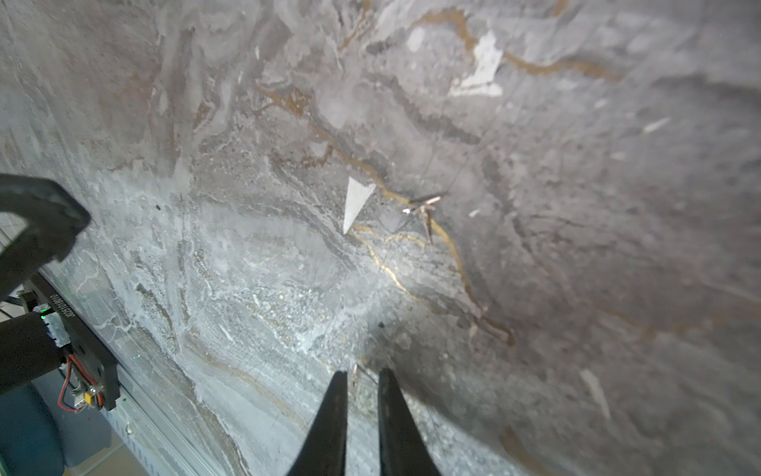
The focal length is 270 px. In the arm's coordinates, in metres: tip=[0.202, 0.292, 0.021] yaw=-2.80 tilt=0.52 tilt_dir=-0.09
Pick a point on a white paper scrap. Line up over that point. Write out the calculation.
White paper scrap: at (356, 201)
Spot straight below the gripper: (379, 368)
Offset right in the picture ≈ -0.009 m
Offset up in the picture ≈ 0.061 m
Picture right, in the arm's axes = (cos(yaw), sin(yaw)) = (cos(-2.80), sin(-2.80)) = (-0.942, -0.335)
Picture up, in the arm's axes = (-sin(yaw), cos(yaw)) = (0.335, -0.942)
Move = offset right * picture right + offset up * picture up = -0.009 * (-0.942, -0.335) + 0.061 * (0.335, -0.942) = (0.029, -0.054) m
Target = tip + move = (0.202, 0.292) + (0.029, -0.054) = (0.231, 0.238) m
Length of the move = sqrt(0.029^2 + (-0.054)^2) = 0.061 m
Lined up before the move (within 0.02 m)? 0.061 >= 0.02, so no
